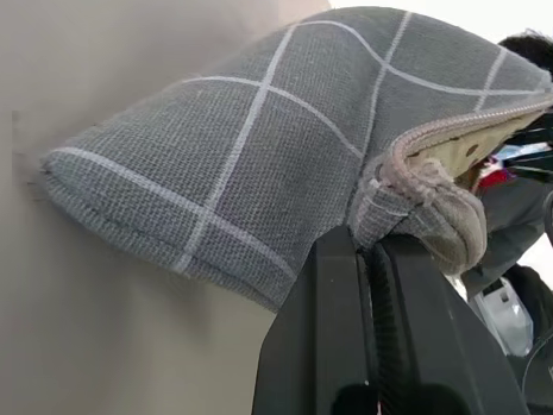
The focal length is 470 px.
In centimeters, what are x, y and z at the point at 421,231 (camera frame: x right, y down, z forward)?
(2.7, 0.4, 8.5)

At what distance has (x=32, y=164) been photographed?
0.094 meters

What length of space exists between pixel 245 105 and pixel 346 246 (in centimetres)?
5.9

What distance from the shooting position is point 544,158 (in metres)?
0.196

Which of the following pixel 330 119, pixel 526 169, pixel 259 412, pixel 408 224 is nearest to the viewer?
pixel 259 412

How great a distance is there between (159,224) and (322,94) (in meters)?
0.056

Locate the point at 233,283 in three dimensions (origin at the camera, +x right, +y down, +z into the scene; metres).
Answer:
(-0.009, 0.017, 0.104)

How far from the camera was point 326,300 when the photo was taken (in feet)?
0.220

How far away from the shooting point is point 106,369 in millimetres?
89

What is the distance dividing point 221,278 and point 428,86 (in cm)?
8.7

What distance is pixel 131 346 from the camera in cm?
9.4

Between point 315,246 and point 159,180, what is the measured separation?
1.66 inches

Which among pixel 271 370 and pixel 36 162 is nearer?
pixel 271 370

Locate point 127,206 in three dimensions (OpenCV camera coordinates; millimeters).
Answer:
(-30, 0, 99)

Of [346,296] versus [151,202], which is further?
[151,202]

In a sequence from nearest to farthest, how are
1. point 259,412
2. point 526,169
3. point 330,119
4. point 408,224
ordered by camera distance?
1. point 259,412
2. point 408,224
3. point 330,119
4. point 526,169

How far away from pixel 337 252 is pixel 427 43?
0.111m

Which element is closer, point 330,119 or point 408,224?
point 408,224

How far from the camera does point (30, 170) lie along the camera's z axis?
93mm

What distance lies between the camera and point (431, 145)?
3.86 inches

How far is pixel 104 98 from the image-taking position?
114mm

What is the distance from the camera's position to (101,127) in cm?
10.7
